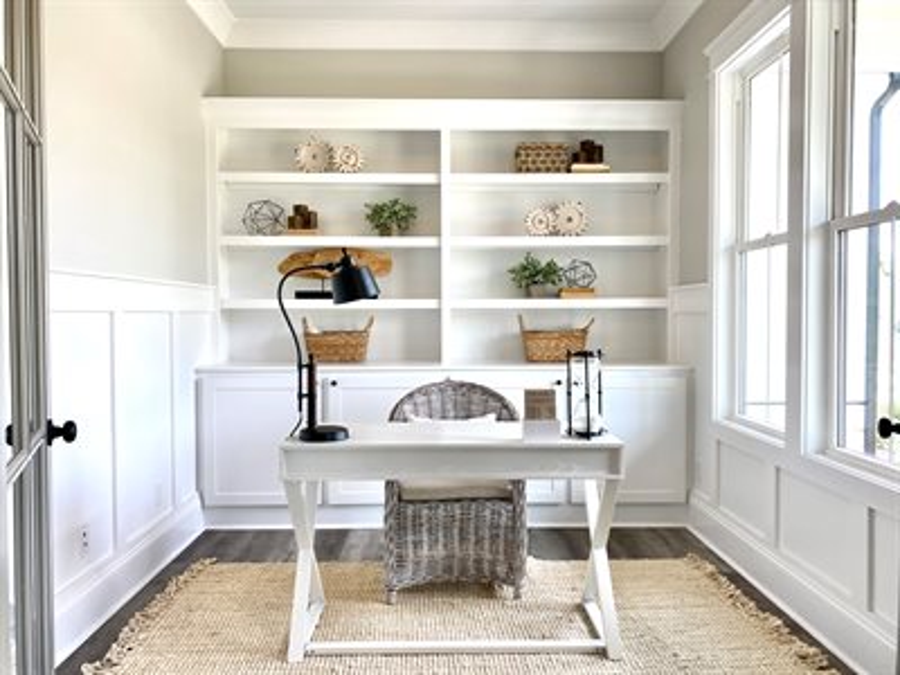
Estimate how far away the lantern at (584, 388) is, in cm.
256.7
